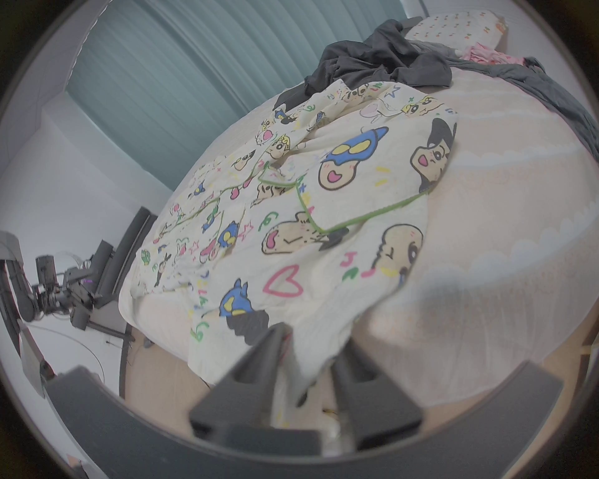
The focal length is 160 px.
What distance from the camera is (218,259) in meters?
0.140

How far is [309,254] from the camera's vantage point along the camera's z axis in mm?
92

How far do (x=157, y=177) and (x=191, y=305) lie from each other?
2697mm

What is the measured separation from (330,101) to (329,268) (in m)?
0.277

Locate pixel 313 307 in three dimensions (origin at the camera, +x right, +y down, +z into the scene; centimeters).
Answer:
(0.7, 3.4, 7.8)

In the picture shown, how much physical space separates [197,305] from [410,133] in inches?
8.28

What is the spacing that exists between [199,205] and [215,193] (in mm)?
54

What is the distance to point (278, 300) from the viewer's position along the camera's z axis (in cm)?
8.6

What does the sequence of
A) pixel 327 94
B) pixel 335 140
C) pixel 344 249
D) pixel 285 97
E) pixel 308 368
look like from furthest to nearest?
1. pixel 285 97
2. pixel 327 94
3. pixel 335 140
4. pixel 344 249
5. pixel 308 368

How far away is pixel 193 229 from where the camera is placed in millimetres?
236

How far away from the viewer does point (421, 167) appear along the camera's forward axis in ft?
0.259

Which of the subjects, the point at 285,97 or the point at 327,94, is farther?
the point at 285,97

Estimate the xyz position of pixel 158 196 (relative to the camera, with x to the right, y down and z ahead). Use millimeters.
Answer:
(-1956, -606, 1767)

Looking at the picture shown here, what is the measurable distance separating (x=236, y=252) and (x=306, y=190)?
7.6 cm

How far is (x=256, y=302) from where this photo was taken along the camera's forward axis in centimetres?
9.1

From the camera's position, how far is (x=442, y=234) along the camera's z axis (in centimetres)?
7.1

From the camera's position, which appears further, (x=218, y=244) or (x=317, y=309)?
(x=218, y=244)

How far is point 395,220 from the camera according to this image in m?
0.080

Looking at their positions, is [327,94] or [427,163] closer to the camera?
[427,163]

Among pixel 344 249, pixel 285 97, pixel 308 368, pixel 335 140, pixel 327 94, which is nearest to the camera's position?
pixel 308 368

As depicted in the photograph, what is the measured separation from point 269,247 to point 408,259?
82 millimetres

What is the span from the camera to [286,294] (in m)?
0.086

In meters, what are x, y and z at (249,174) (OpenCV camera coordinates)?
(-0.069, -0.089, 0.208)
